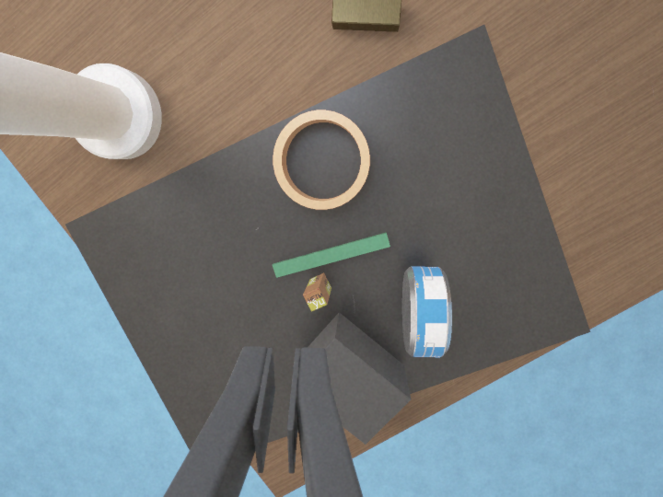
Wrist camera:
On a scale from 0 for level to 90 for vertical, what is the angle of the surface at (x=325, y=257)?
0°
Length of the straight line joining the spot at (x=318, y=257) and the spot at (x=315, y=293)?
5.5 cm
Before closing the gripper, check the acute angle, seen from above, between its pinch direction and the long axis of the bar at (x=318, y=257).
18°
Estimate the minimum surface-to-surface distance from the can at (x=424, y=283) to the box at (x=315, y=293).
7.5 cm
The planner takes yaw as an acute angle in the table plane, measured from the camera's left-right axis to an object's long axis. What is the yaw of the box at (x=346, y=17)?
4°
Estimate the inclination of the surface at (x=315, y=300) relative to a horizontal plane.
0°
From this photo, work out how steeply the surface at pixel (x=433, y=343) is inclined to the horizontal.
22°
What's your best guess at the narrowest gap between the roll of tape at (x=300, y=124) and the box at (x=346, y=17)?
7.7 cm
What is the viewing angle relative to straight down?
12°
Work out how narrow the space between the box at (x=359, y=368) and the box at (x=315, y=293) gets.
2.8 cm
